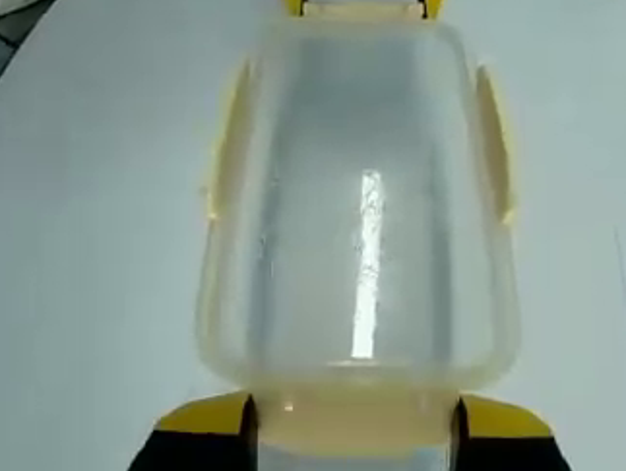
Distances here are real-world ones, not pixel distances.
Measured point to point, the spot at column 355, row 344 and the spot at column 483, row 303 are 7.1 centimetres apart.
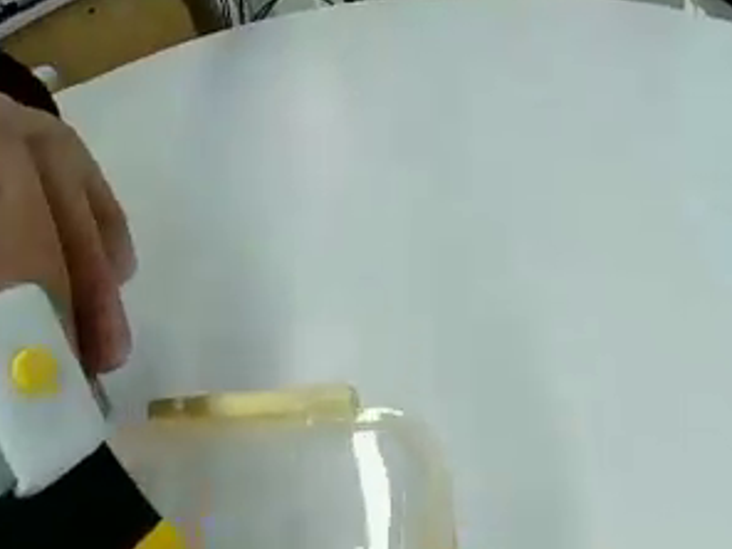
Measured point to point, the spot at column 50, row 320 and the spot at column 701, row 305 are 27.9 centimetres apart.
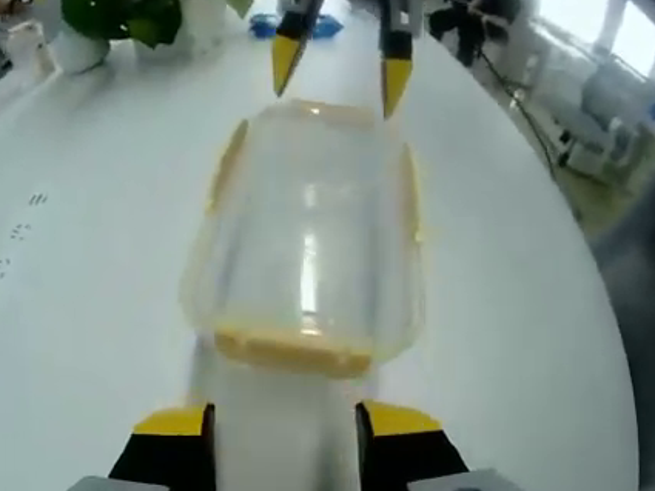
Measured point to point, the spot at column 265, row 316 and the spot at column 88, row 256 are 15.3 centimetres apart.
